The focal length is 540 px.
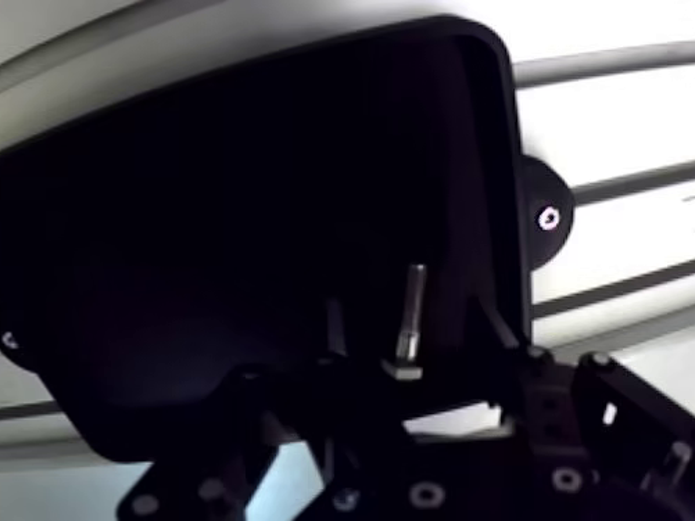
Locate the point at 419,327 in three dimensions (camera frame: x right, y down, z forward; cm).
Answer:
(2.6, 2.5, 19.3)

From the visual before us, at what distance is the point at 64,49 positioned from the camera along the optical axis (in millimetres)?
151

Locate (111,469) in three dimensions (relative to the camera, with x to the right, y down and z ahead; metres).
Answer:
(-0.118, 0.106, 0.235)

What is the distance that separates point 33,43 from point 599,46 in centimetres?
19.3

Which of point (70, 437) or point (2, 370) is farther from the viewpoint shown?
point (70, 437)

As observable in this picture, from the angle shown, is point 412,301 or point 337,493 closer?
point 337,493

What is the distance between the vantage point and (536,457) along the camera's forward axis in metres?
0.090

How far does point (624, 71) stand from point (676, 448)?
0.435ft

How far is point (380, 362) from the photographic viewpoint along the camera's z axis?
0.659 feet

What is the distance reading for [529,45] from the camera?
0.159 meters

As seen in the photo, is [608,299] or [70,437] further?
[70,437]

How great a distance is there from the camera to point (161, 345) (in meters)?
0.190

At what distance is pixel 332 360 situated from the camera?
0.136 metres

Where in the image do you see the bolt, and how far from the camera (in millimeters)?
(412, 308), 188 millimeters

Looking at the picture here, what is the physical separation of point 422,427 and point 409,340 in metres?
0.059

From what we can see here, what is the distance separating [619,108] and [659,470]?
0.422ft

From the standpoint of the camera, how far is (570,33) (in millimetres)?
157

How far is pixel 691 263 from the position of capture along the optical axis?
21.3 cm
